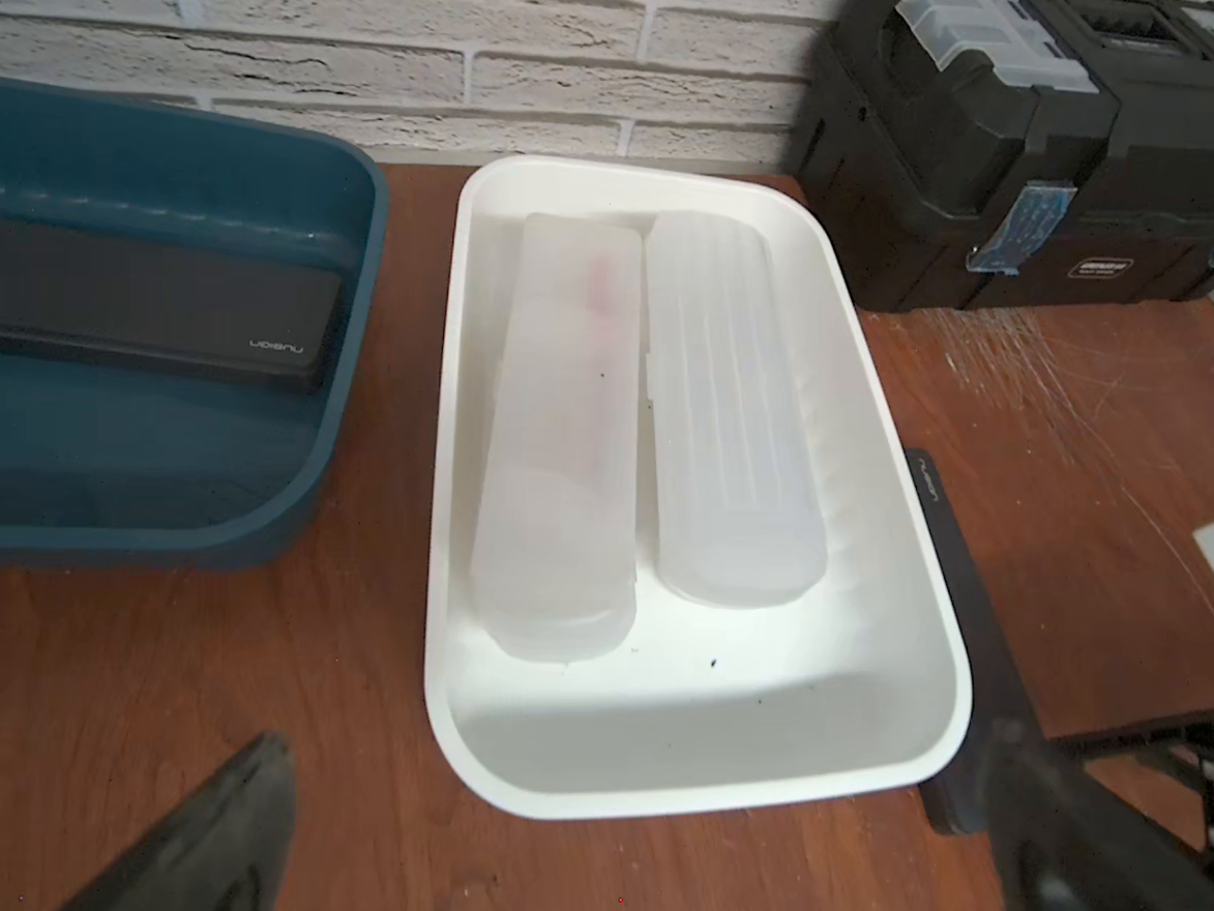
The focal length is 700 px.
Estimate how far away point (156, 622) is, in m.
0.331
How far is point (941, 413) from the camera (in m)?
0.507
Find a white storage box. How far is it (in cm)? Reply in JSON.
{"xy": [698, 788], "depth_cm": 27.2}
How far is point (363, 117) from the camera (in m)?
0.536
